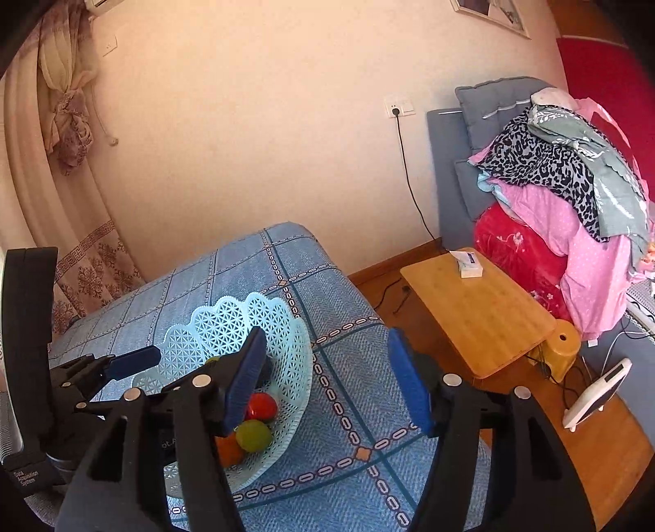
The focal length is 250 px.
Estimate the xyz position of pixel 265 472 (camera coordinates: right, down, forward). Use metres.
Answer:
(-0.047, 0.164, 0.149)

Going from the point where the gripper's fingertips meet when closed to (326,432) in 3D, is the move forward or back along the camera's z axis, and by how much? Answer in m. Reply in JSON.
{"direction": "forward", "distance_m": 0.046}

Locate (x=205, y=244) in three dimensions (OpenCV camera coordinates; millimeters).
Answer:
(-587, -118, 1139)

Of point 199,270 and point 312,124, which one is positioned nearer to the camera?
point 199,270

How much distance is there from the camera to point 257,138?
987 mm

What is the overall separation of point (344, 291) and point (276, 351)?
0.404 feet

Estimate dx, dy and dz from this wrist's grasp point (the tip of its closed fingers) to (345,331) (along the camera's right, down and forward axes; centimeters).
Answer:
(2.1, 3.1, 13.6)

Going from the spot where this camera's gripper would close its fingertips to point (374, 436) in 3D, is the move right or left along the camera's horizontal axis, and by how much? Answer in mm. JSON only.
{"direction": "right", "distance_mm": 38}

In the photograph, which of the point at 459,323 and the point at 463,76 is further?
the point at 463,76

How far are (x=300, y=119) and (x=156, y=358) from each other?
3.666 ft

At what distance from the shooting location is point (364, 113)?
1.054m

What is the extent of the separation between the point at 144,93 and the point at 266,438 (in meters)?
1.317

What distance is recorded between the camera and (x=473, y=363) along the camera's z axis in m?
0.595

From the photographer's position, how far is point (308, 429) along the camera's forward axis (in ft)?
0.593

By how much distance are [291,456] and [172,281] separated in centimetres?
48.4

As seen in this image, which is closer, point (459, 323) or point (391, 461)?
point (391, 461)

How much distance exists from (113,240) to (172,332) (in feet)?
3.531

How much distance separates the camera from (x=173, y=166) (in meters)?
0.923

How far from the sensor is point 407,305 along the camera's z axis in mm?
1219

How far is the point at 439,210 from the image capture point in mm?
1409

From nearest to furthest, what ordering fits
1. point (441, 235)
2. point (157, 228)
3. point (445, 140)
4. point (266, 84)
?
point (266, 84)
point (157, 228)
point (445, 140)
point (441, 235)

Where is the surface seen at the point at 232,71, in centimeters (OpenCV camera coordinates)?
(-40.6, -87.1, 79.7)

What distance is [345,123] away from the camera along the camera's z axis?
105.9 cm

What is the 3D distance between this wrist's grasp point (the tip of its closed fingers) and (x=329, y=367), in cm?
11.8

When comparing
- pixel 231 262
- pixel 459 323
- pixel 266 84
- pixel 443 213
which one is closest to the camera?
pixel 231 262

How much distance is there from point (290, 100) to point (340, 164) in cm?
39.6

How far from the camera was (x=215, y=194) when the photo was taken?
104.8 cm
